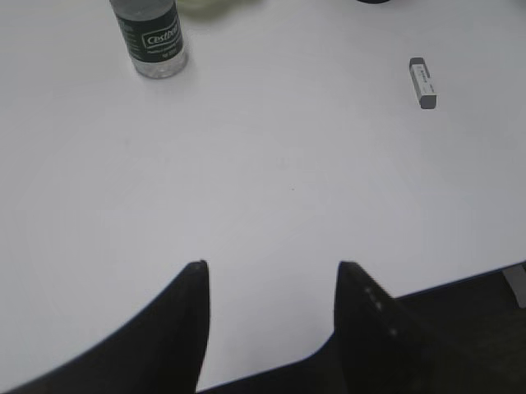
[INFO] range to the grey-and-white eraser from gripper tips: 370 millimetres
